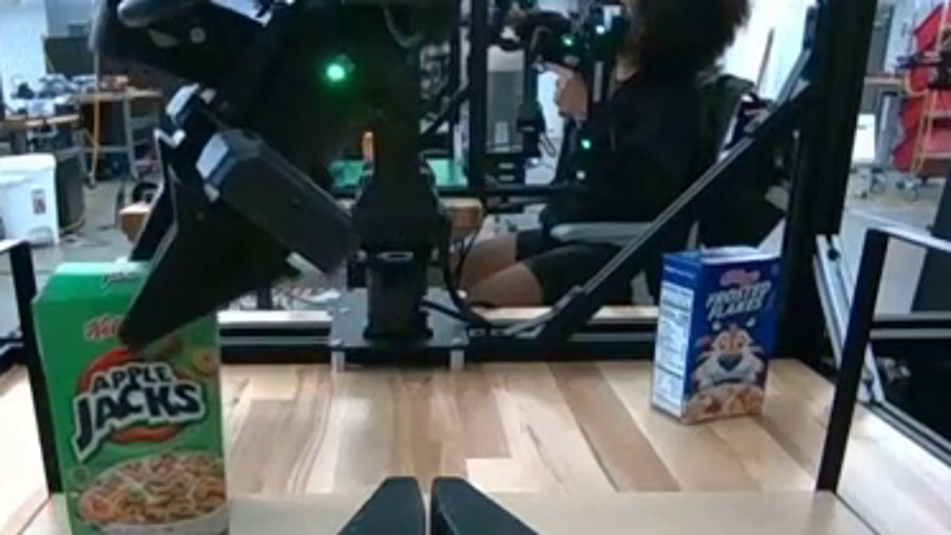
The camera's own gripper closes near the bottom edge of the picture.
Current distance from fingertips to the green cereal box at x=133, y=396?
A. 12 in
B. 8 in
C. 4 in
D. 5 in
Answer: A
